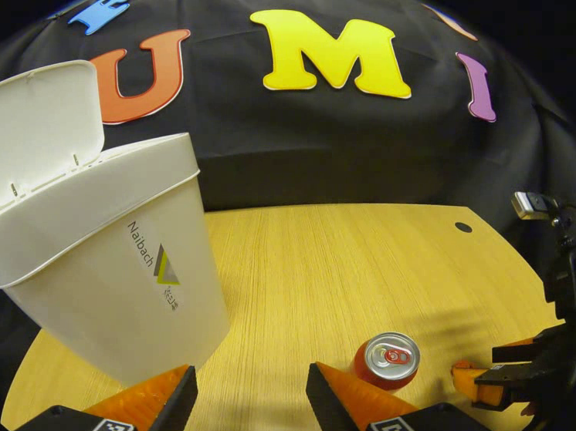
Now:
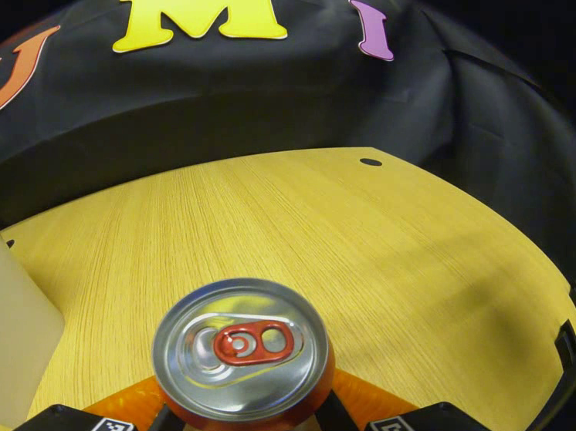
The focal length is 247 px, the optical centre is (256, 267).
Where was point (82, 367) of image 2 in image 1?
[244, 356]
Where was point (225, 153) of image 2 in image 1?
[349, 199]
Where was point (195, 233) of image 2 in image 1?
[331, 275]
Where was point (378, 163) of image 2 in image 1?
[469, 229]
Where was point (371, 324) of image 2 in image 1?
[427, 360]
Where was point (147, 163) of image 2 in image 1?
[285, 196]
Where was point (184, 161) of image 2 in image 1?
[316, 200]
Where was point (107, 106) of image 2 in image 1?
[258, 140]
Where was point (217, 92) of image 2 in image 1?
[352, 146]
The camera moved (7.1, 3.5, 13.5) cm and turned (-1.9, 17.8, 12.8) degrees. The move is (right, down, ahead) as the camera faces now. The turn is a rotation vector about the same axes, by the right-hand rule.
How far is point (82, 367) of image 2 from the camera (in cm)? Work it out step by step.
In image 1: (244, 356)
Lens distortion: too large to triangulate
Depth by eye ≈ 15.9 cm
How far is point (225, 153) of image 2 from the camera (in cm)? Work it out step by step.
In image 1: (349, 199)
Lens distortion: too large to triangulate
Depth by eye ≈ 49.7 cm
